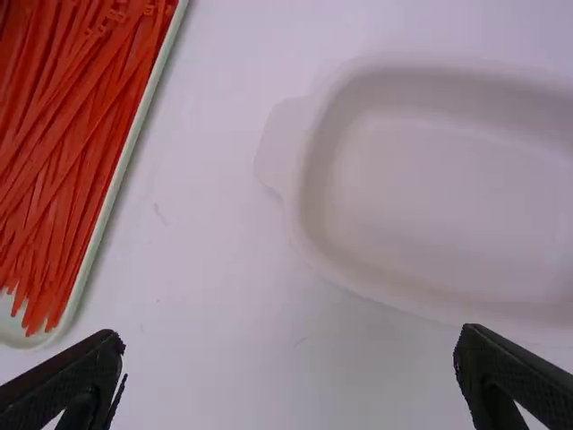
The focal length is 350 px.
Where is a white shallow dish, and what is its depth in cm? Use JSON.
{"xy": [421, 175], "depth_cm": 23.3}
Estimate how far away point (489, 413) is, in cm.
8.1
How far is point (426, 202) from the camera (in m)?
0.23
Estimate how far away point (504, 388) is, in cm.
7.5
